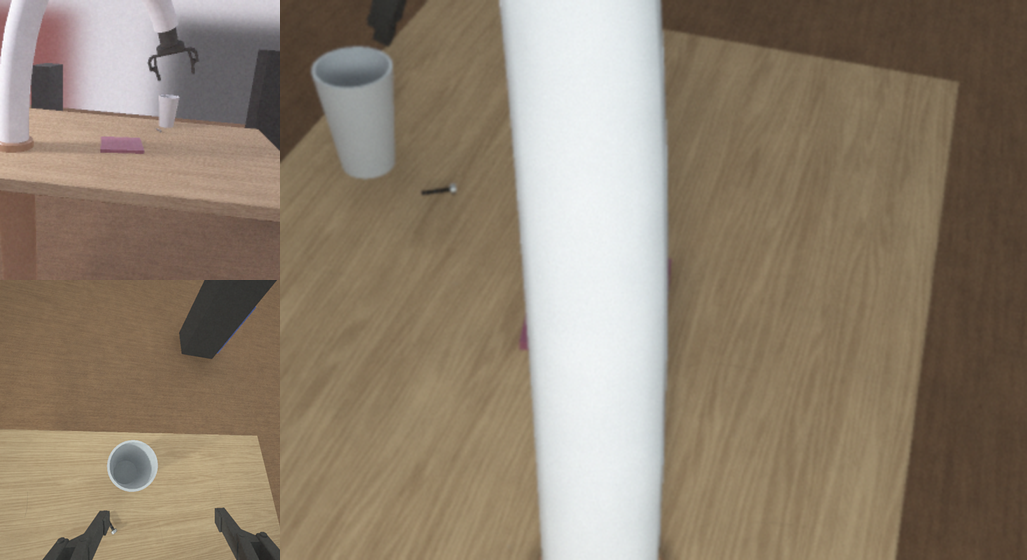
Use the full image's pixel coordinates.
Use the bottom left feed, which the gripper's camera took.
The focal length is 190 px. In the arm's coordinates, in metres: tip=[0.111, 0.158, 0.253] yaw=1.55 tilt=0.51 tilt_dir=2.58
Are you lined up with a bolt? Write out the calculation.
Bolt: pixel (112, 529)
Spot straight below the gripper: (133, 505)
Offset right in the image ≈ -0.032 m
Offset up in the image ≈ -0.033 m
Image right, in the arm's axes = (cos(yaw), sin(yaw)) = (cos(1.55), sin(1.55)) = (0.021, 1.000)
Image up, in the arm's axes = (-sin(yaw), cos(yaw)) = (-1.000, 0.021)
Move = offset right · image right + offset up · image up = -0.032 · (0.021, 1.000) + (-0.033) · (-1.000, 0.021) = (0.032, -0.033) m
Target = tip + move = (0.111, 0.158) + (0.032, -0.033) = (0.143, 0.125) m
Length of the move = √(0.032² + (-0.033)²) = 0.046 m
Lined up (within 0.02 m)? 0.046 ≥ 0.02, so no
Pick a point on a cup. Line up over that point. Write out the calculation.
Cup: pixel (132, 465)
Spot straight below the gripper: (133, 505)
Offset right in the image ≈ -0.004 m
Offset up in the image ≈ 0.068 m
Image right, in the arm's axes = (cos(yaw), sin(yaw)) = (cos(1.55), sin(1.55)) = (0.021, 1.000)
Image up, in the arm's axes = (-sin(yaw), cos(yaw)) = (-1.000, 0.021)
Move = offset right · image right + offset up · image up = -0.004 · (0.021, 1.000) + 0.068 · (-1.000, 0.021) = (-0.068, -0.003) m
Target = tip + move = (0.111, 0.158) + (-0.068, -0.003) = (0.043, 0.155) m
Length of the move = √((-0.068)² + (-0.003)²) = 0.068 m
Lined up already (within 0.02 m)? 0.068 ≥ 0.02, so no
